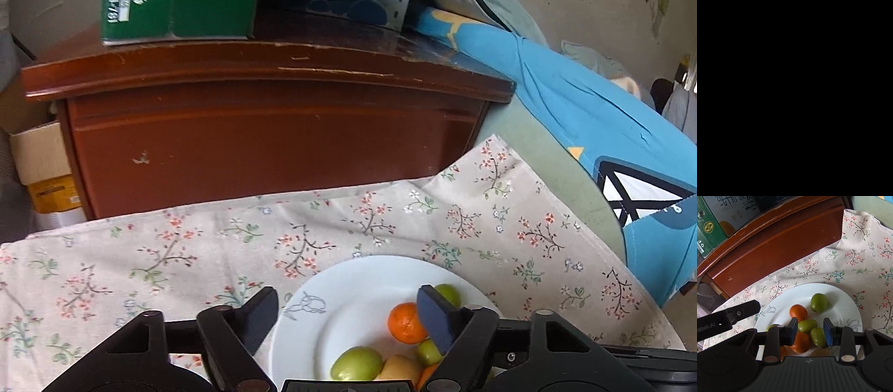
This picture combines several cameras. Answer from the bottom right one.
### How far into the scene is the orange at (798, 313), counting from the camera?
About 21.2 cm.

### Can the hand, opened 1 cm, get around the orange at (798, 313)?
No.

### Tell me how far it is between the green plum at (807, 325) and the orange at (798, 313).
About 2.7 cm.

